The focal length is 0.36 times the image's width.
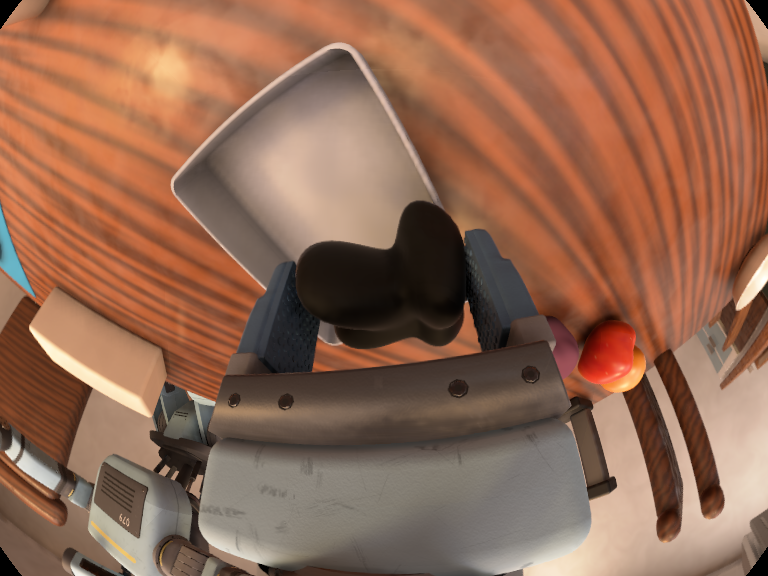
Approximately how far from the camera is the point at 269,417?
0.204 ft

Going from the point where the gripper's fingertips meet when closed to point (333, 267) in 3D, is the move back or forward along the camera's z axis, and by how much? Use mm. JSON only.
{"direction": "back", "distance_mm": 24}

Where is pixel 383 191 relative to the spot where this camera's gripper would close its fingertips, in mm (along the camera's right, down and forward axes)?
(-1, -61, 52)

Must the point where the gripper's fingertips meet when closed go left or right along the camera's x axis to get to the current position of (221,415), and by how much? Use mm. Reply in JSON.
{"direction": "left", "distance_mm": 46}

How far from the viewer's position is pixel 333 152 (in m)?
0.16

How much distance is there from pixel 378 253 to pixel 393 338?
44 mm

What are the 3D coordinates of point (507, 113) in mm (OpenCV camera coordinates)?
(80, -113, 144)

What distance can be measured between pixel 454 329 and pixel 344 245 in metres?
0.07

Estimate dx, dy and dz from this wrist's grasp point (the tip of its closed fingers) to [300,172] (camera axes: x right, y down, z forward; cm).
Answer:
(-5.6, -7.2, 4.0)

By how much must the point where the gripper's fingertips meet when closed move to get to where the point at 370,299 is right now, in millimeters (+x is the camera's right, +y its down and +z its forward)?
(-5, 10, -23)

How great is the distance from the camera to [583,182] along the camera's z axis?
17.3cm

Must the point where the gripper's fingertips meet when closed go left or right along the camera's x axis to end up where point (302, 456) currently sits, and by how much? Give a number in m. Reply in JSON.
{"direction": "left", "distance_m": 0.019}

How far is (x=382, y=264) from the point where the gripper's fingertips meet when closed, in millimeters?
12

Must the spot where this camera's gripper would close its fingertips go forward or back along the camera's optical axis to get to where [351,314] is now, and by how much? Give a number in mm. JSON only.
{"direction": "back", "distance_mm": 26}

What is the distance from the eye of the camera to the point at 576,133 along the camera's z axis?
5.77 inches

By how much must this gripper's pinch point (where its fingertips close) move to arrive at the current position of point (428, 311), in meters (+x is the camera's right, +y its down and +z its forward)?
(0.017, 0.015, -0.024)

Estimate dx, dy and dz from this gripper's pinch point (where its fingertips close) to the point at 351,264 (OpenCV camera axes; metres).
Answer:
(-0.013, -0.004, -0.020)

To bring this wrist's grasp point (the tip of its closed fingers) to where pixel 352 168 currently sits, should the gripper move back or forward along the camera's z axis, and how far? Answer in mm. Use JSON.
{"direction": "forward", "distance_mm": 40}

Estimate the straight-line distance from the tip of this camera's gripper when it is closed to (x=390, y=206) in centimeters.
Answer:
8.0

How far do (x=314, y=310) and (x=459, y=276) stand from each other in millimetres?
57
